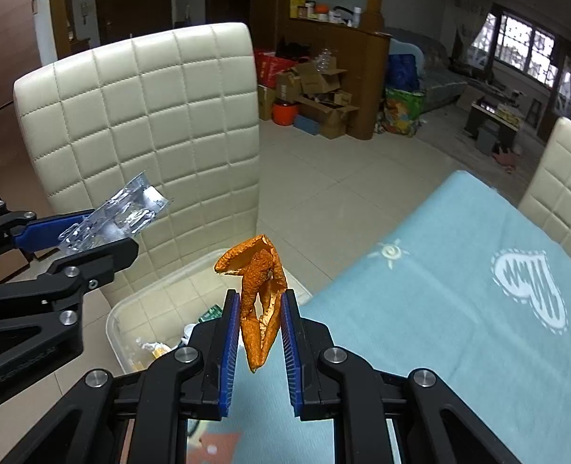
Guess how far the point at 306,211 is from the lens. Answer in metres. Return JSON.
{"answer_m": 1.54}
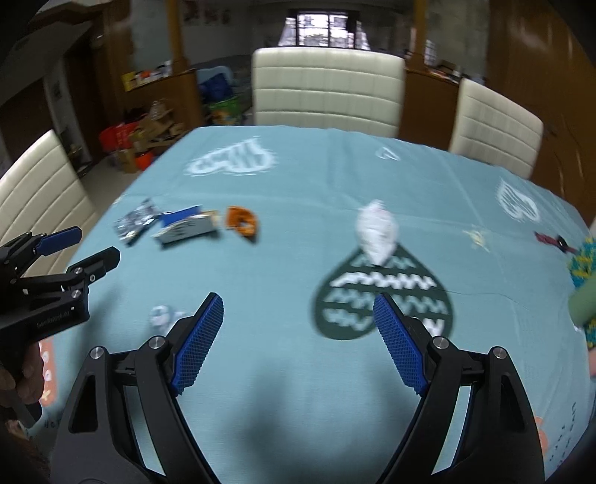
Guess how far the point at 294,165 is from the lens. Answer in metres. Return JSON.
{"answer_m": 0.37}
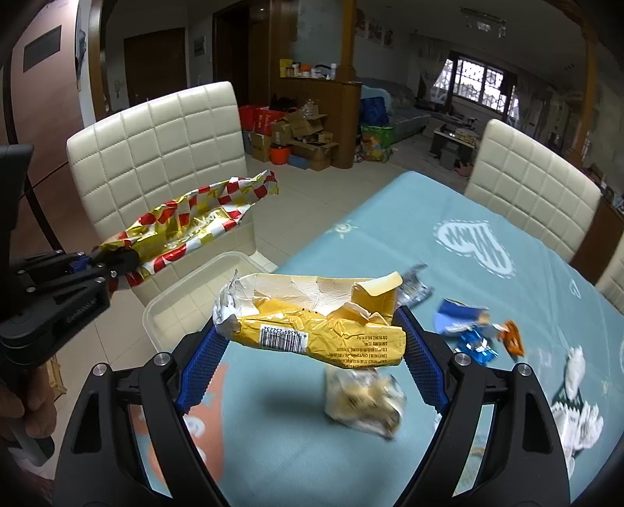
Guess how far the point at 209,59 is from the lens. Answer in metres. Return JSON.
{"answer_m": 2.40}
